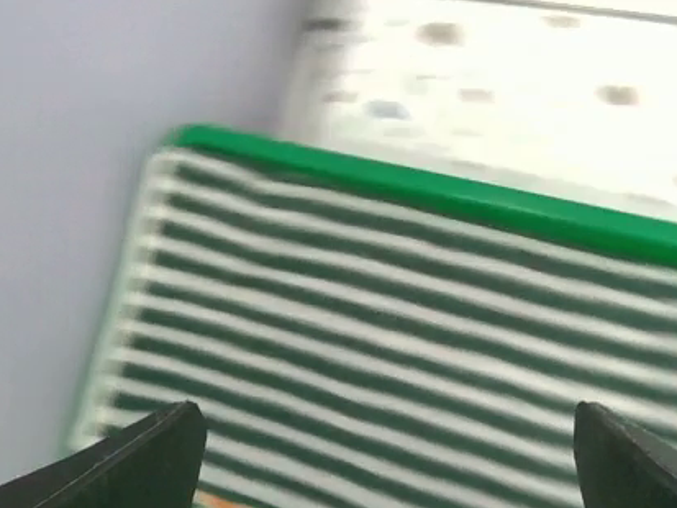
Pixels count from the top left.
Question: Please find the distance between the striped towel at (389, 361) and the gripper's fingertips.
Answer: Something like 17.8 cm.

